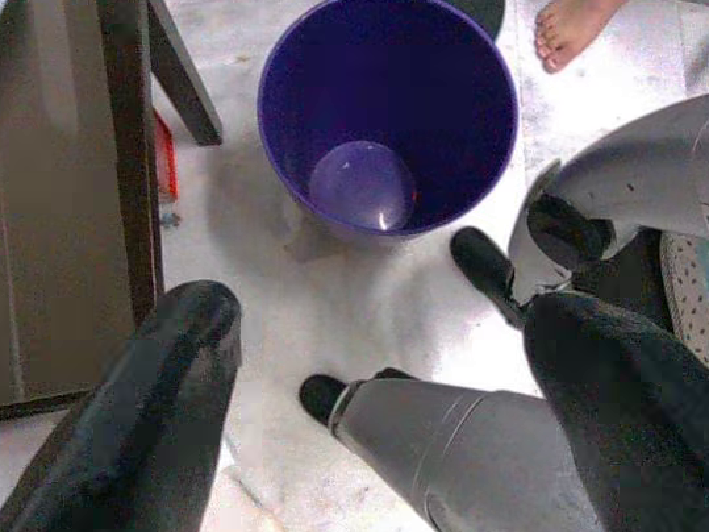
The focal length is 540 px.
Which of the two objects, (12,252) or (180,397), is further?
(12,252)

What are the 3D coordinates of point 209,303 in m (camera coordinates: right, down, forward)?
(-0.025, 0.007, 0.091)

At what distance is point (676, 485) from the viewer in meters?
0.063

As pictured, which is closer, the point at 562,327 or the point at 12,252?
the point at 562,327

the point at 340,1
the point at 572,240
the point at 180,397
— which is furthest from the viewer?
the point at 340,1

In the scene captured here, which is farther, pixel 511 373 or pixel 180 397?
pixel 511 373

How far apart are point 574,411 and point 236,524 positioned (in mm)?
729

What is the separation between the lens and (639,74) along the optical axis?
88.4 cm

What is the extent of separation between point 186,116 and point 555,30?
1.934 feet

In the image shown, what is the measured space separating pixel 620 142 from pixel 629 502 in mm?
379

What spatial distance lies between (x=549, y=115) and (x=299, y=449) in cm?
63.8

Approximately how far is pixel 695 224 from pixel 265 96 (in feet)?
1.287

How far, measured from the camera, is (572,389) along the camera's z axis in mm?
88

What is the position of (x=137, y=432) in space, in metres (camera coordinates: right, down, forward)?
(-0.025, 0.019, 0.060)

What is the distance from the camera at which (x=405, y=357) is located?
0.768 m

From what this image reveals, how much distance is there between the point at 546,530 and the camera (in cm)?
19.4

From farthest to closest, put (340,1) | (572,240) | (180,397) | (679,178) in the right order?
1. (340,1)
2. (572,240)
3. (679,178)
4. (180,397)

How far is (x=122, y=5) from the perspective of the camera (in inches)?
16.09

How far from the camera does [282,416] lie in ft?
2.422

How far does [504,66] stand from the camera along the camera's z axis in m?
0.561

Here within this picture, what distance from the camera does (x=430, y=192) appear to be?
743 mm

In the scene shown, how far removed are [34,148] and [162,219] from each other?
0.567 metres

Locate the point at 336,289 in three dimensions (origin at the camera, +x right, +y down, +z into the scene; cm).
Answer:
(-2.7, 3.5, 77.8)
